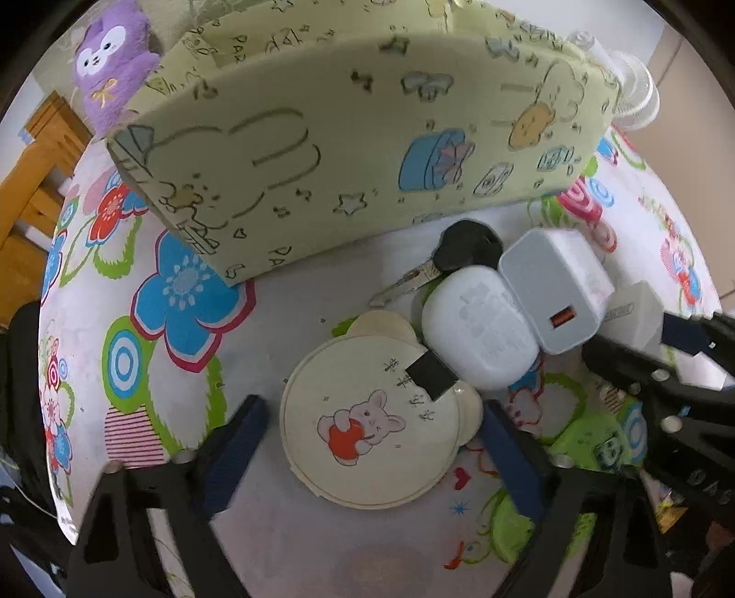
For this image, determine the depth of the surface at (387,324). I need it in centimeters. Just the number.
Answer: 11.6
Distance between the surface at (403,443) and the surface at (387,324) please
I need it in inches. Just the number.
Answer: 1.9
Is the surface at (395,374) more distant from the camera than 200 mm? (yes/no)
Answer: no
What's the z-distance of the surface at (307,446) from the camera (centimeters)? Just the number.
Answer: 10.3
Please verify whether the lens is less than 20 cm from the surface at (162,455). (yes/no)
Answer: yes
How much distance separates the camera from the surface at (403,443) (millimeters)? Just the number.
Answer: 102
